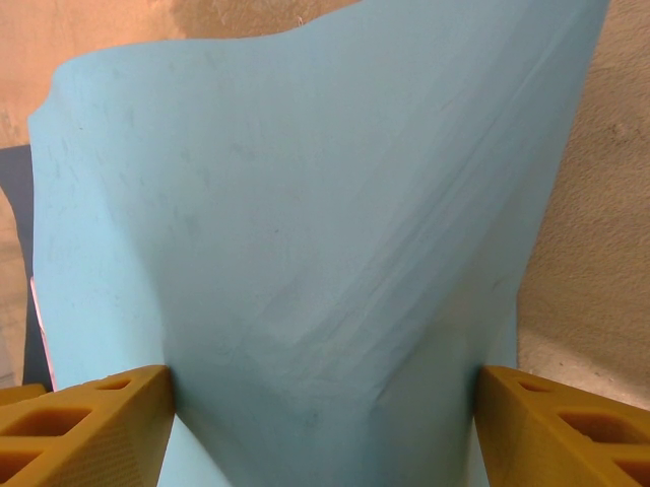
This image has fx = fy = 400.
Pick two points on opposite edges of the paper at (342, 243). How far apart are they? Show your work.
Actual size ≈ 15.6 cm
Endpoints: (35, 243), (532, 243)
Size in pixels = 532 - 35 = 497 px
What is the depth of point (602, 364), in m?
0.098
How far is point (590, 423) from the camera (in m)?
0.072
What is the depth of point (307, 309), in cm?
8.2
